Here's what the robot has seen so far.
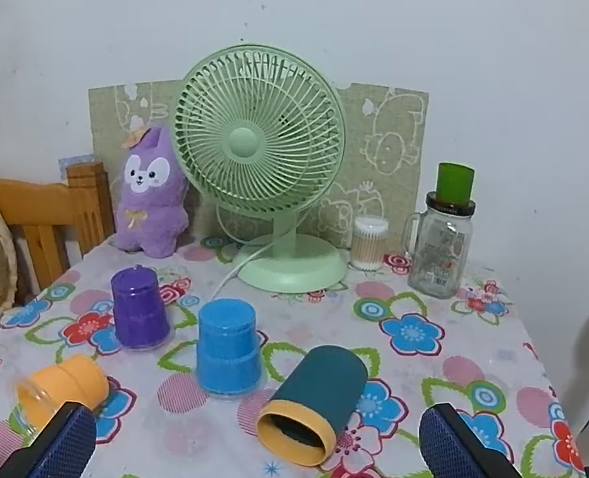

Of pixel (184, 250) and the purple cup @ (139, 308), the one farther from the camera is pixel (184, 250).
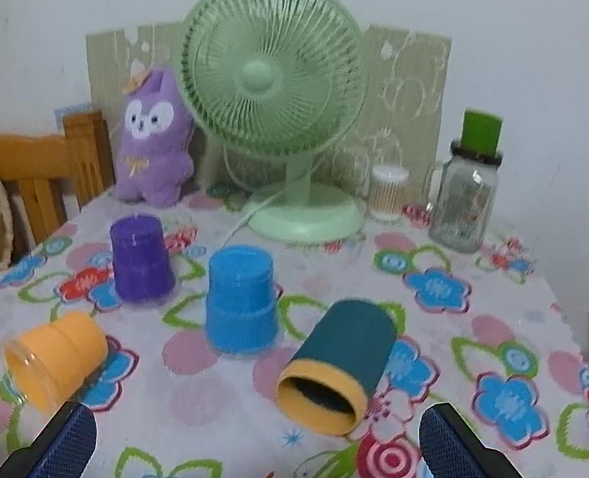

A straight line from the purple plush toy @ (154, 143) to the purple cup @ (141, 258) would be 25.9 centimeters long.
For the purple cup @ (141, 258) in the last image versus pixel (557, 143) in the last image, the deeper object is pixel (557, 143) in the last image.
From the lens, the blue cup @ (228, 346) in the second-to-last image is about 34.0 centimeters away.
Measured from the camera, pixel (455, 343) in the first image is 45.4 centimeters away.
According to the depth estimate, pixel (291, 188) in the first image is 46.1 centimeters from the camera.
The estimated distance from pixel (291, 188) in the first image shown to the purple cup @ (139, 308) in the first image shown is 21.8 centimeters.
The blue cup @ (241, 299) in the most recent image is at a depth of 30.9 centimeters.
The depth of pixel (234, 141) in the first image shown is 43.5 centimeters.
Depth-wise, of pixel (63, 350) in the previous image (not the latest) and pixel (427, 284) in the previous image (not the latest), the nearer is pixel (63, 350) in the previous image (not the latest).
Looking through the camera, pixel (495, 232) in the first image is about 65.3 centimeters away.
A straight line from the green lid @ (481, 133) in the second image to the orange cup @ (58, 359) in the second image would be 51.1 centimeters long.
